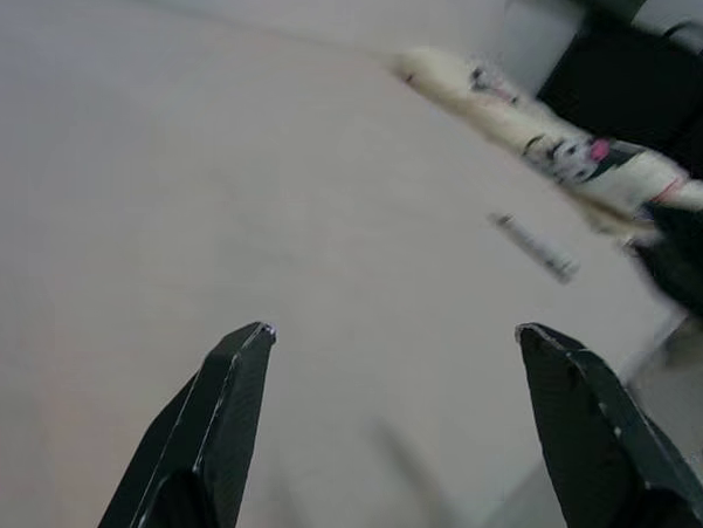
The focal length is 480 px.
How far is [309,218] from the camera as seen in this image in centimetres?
46.7

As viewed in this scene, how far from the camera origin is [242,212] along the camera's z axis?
43.2 centimetres

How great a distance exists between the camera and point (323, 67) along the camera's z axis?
0.87m

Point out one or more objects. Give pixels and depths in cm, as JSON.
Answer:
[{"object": "tube", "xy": [537, 245], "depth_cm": 65.4}]

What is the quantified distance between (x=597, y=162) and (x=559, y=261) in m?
0.43

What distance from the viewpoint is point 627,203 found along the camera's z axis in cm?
88.7

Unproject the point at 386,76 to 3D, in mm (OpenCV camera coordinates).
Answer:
(74, -399, 1003)

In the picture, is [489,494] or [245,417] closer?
[245,417]

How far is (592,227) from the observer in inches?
32.17

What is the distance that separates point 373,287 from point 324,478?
0.620 ft

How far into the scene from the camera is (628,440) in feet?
0.23

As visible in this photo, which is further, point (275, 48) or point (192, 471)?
point (275, 48)

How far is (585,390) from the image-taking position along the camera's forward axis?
82 millimetres

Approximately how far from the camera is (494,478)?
0.31 meters

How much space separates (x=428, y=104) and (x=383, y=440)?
81.4cm

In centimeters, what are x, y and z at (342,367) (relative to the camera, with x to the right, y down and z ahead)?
(-0.7, 7.1, 33.2)

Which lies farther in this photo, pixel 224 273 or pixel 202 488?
pixel 224 273

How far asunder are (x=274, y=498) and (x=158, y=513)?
0.20 metres
